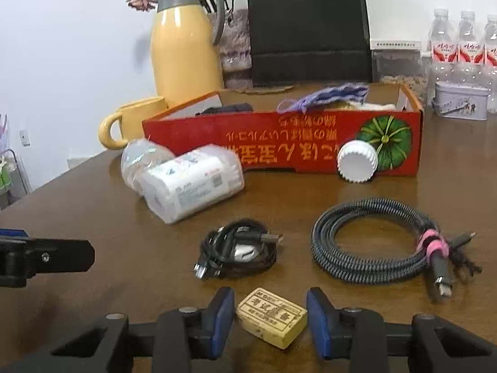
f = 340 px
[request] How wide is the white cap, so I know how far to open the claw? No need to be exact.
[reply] Approximately 4 cm.
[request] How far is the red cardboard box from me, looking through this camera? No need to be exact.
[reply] Approximately 35 cm.
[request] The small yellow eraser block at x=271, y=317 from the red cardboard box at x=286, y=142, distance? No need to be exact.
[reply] Approximately 23 cm.
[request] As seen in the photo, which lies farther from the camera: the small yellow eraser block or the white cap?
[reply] The white cap.
